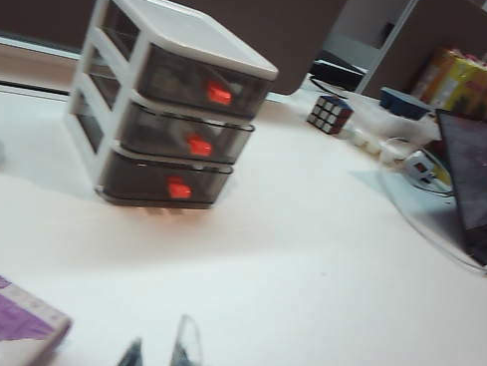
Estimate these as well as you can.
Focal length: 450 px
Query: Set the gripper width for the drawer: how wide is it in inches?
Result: 1.6 inches
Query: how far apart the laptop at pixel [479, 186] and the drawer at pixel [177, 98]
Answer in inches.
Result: 22.8 inches
